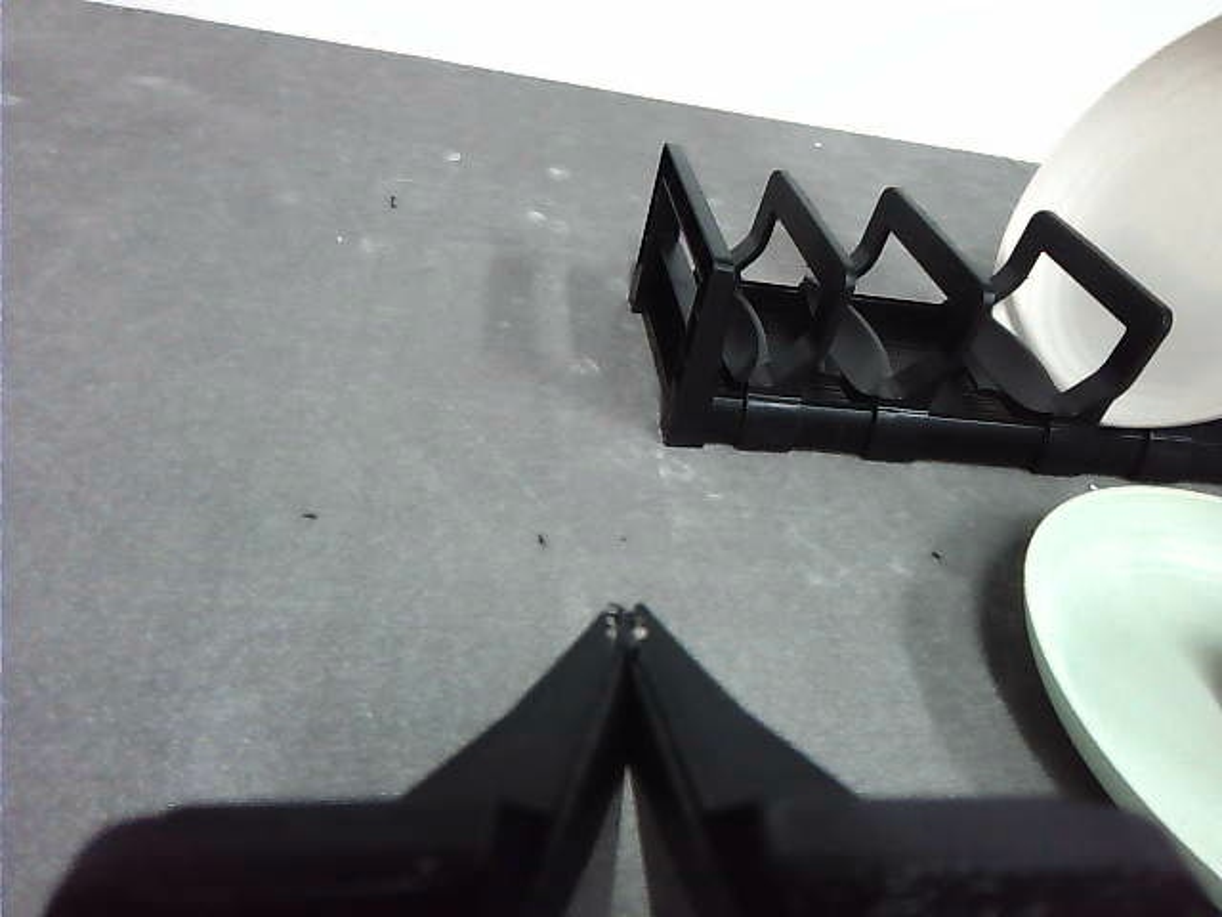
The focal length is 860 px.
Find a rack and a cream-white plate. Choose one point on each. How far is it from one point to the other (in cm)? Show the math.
Rack: pixel (816, 363), depth: about 35.0 cm
Cream-white plate: pixel (1121, 574), depth: about 31.7 cm
Offset in the image plane: about 13.1 cm
Depth offset = 35.0 - 31.7 = 3.3 cm
Distance = sqrt(offset in the image plane^2 + depth offset^2) = sqrt(13.1^2 + 3.3^2) = 13.5 cm
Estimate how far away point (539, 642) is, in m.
0.252
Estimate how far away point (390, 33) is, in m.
0.659
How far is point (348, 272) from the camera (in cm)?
39.3
